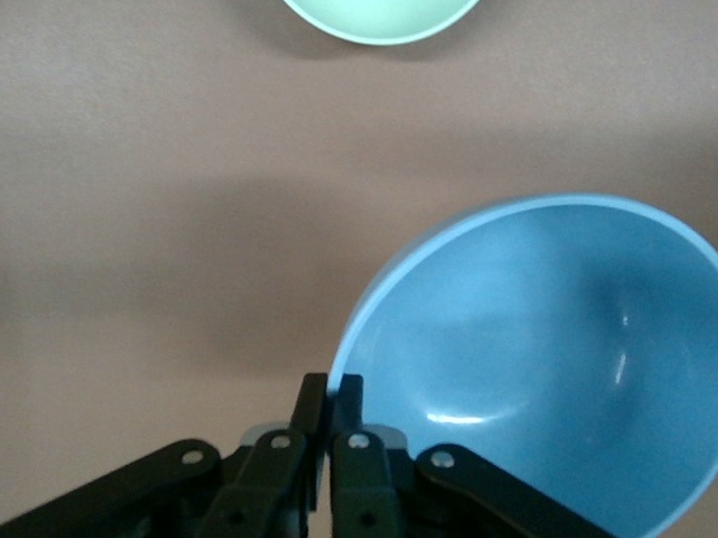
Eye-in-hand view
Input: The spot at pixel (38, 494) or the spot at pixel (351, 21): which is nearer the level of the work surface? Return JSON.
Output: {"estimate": "spot at pixel (38, 494)"}
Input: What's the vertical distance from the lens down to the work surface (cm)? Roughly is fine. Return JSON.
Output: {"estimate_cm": 33}
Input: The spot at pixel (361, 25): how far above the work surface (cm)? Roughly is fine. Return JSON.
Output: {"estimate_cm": 2}
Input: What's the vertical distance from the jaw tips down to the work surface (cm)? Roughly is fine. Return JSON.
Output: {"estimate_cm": 18}
